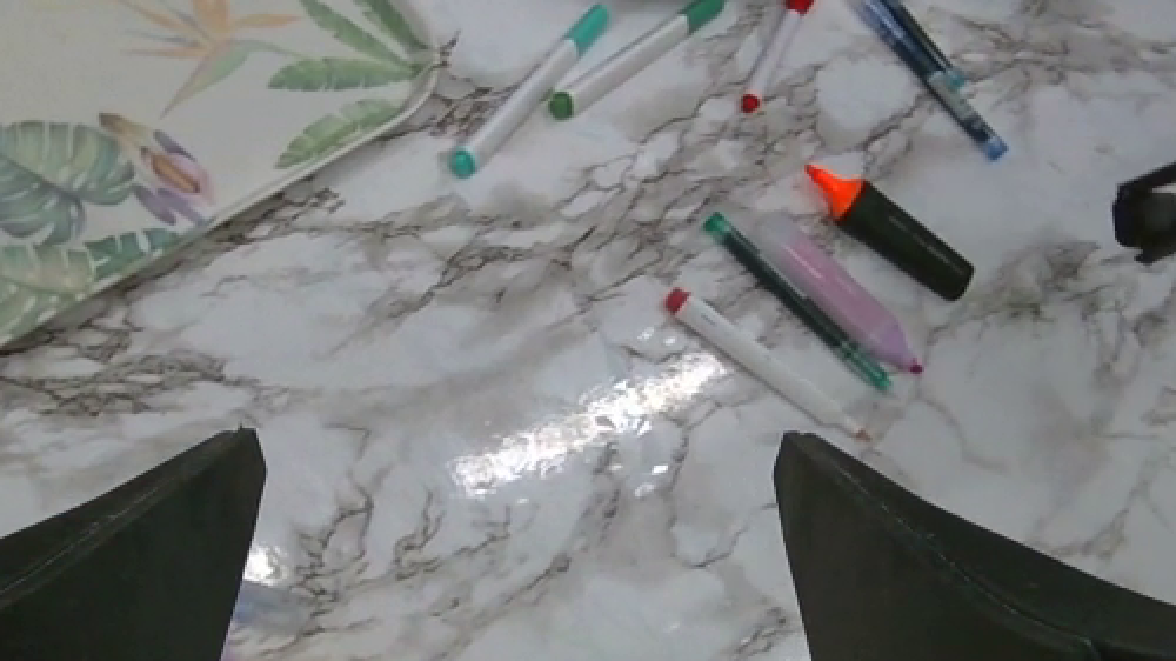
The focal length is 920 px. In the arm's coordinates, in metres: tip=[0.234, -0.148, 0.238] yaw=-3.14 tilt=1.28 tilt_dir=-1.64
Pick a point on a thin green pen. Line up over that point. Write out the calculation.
Thin green pen: at (720, 229)
Going straight down, the gripper lands at: (396, 606)
Gap right in the image: about 0.140 m
Gap up in the image: about 0.176 m
Image right, in the arm's axes = (cos(yaw), sin(yaw)) = (cos(-3.14), sin(-3.14)) = (-1.000, -0.002)
Image up, in the arm's axes = (-sin(yaw), cos(yaw)) = (0.002, -1.000)
Move = gap right * image right + gap up * image up = 0.140 * (-1.000, -0.002) + 0.176 * (0.002, -1.000) = (-0.140, -0.176) m
New position = tip + move = (0.234, -0.148) + (-0.140, -0.176) = (0.094, -0.324) m
Distance to move = sqrt((-0.140)^2 + (-0.176)^2) = 0.225 m
Already lined up (within 0.02 m)? 0.225 >= 0.02, so no
